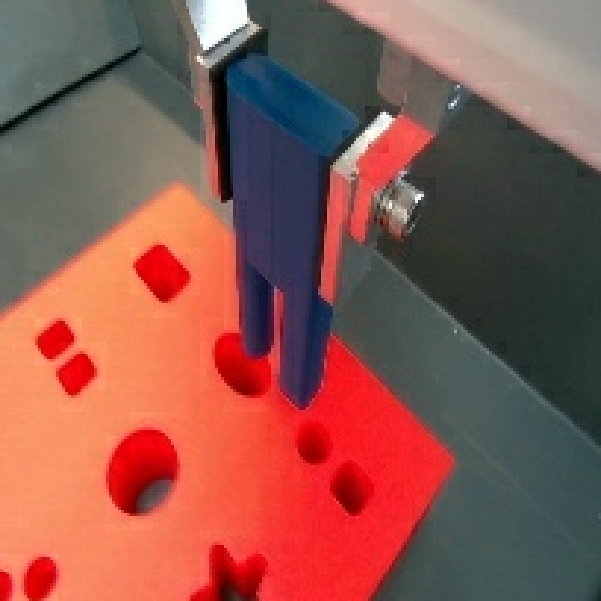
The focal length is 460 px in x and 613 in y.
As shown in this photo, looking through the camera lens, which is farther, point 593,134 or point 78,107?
point 78,107

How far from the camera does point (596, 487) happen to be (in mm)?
290

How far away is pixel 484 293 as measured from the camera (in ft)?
1.056

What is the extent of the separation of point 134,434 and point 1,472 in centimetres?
6.7

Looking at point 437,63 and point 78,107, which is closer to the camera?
point 437,63

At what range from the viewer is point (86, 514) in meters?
0.211

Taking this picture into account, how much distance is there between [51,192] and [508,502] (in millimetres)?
397

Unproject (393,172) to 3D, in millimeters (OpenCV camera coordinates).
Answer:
(21, -22, 106)

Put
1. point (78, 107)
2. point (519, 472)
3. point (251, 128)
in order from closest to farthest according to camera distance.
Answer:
1. point (251, 128)
2. point (519, 472)
3. point (78, 107)

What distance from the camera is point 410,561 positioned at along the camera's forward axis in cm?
26.0

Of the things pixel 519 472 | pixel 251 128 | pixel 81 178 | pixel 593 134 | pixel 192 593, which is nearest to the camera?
pixel 593 134

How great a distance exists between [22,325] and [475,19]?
0.274 m

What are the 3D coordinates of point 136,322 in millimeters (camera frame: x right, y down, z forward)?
(-98, 10, 267)

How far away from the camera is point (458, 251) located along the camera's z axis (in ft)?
1.066

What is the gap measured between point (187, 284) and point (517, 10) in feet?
0.829

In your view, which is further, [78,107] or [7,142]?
[78,107]

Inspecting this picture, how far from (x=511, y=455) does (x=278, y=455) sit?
0.157 metres

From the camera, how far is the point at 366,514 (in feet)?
0.728

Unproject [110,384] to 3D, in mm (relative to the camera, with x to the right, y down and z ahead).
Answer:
(-105, 35, 245)

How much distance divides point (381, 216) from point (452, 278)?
0.786 feet

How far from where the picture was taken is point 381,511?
223mm

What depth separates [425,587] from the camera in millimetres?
253

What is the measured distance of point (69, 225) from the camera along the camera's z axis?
373 millimetres
